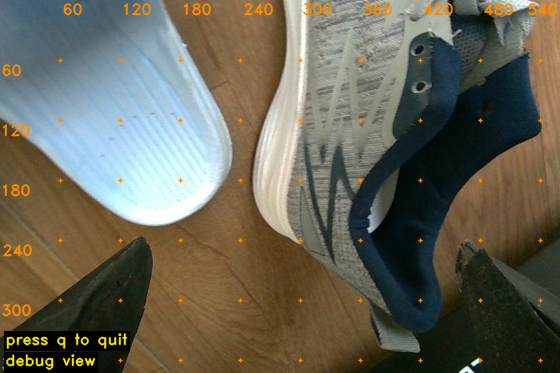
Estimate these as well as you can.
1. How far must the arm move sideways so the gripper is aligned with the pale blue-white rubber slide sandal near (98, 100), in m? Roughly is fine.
Left 0.09m.
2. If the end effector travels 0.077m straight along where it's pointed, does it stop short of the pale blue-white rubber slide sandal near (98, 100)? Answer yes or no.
Yes.
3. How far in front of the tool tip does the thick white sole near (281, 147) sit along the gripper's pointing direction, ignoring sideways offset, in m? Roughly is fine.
~0.11m.
